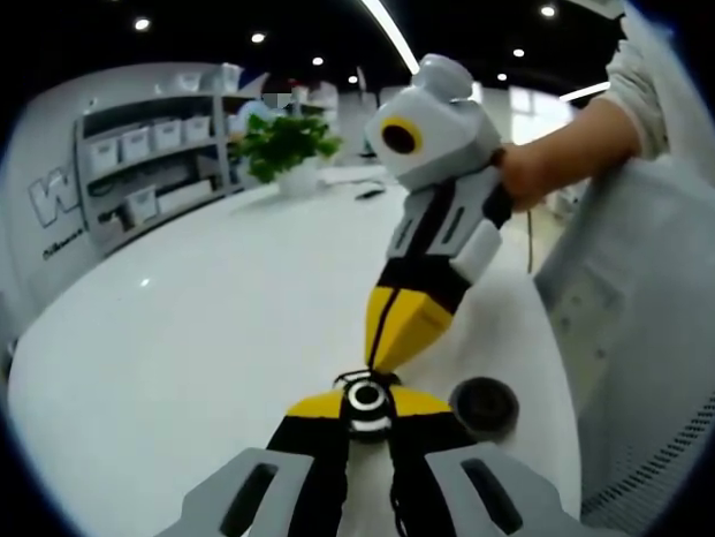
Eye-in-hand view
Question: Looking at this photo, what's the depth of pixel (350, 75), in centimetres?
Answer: Depth: 380.2 centimetres.

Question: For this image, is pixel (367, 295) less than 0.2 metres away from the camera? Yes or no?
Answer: no

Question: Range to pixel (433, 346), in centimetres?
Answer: Its depth is about 17.1 centimetres.

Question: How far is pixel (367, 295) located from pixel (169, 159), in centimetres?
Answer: Looks like 269.3 centimetres.

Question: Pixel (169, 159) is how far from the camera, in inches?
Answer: The depth is 68.8 inches.

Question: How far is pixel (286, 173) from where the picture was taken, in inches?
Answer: The camera is 28.7 inches from pixel (286, 173).

